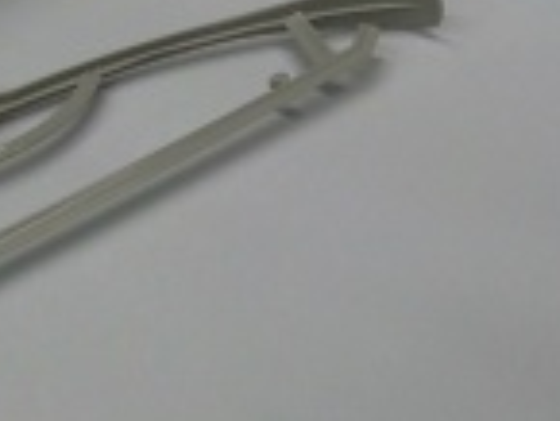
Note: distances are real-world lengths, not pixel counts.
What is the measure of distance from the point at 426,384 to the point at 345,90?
0.165 m

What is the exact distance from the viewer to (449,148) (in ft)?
1.143

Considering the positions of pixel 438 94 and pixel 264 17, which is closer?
pixel 438 94

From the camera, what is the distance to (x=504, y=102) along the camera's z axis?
1.207ft

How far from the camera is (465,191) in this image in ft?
1.074

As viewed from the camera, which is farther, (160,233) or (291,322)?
(160,233)

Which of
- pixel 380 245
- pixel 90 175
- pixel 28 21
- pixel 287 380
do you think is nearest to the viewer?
pixel 287 380

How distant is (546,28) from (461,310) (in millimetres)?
189

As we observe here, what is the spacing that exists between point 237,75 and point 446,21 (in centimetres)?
11.0

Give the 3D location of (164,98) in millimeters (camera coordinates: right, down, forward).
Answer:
(-54, -52, 394)

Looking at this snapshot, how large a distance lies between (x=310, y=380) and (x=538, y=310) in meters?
0.081

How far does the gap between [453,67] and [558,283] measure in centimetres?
13.9

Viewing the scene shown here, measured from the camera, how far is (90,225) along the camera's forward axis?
330 millimetres

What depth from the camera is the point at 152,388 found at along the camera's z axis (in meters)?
0.269

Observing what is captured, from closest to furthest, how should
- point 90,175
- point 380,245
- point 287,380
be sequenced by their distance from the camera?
point 287,380 < point 380,245 < point 90,175

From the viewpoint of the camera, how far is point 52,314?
297mm

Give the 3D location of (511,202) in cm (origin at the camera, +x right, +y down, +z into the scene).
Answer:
(8.9, -0.3, 32.0)

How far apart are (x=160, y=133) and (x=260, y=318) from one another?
0.121 meters

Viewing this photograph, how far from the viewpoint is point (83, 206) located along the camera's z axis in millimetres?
339

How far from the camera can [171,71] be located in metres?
0.410

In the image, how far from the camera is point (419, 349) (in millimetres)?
272

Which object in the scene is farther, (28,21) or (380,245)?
(28,21)

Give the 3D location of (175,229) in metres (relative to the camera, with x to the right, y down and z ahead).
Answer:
(-0.040, 0.008, 0.325)
